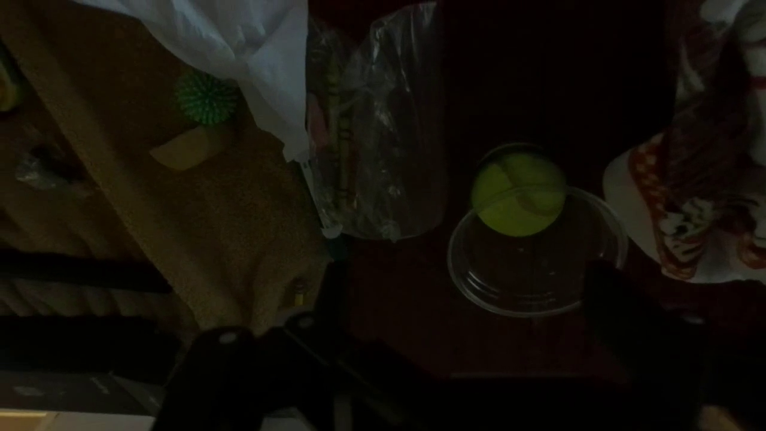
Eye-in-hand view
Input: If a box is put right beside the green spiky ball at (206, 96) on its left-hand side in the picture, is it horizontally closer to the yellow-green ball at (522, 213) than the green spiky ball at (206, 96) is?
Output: no
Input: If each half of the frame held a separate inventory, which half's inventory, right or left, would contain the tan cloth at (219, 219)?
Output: left
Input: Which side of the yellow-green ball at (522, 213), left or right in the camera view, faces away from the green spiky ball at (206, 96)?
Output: right
